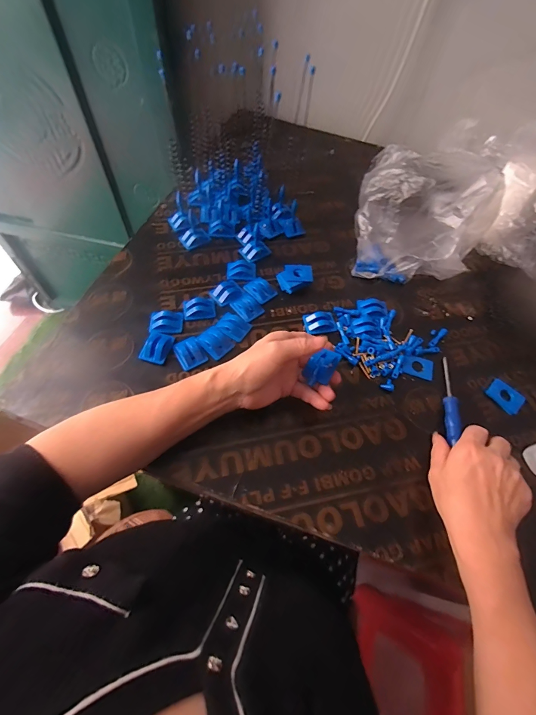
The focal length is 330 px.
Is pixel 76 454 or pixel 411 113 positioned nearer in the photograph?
pixel 76 454

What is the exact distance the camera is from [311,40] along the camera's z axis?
2.080 feet

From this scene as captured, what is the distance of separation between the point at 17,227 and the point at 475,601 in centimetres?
149.9

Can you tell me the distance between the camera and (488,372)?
1.522ft

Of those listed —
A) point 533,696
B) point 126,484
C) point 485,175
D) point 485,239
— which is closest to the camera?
point 533,696

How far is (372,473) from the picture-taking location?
38.5 centimetres

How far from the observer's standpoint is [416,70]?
0.644 metres

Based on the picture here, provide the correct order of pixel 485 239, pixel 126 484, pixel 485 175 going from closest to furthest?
pixel 485 175, pixel 485 239, pixel 126 484

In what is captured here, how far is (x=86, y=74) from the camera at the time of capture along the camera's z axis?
26.00 inches

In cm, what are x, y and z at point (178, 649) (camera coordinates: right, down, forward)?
(-5.2, 16.9, 19.0)

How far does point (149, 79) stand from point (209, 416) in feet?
2.317

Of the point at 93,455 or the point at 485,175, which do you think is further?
the point at 485,175

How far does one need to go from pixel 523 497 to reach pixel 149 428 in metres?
0.373

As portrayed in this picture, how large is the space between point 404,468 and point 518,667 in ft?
0.585

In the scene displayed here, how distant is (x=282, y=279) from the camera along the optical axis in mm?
509

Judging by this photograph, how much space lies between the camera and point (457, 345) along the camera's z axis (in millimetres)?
483

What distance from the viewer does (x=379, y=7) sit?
0.583 metres

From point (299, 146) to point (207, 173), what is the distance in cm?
24.3

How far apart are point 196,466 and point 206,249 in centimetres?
34.8

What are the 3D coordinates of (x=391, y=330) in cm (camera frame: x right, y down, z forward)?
(18.1, -4.0, 48.2)

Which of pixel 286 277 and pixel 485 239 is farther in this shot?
pixel 485 239

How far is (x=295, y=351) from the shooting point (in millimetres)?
348

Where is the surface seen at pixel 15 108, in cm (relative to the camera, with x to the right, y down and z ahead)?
(-57.9, -57.1, 75.3)
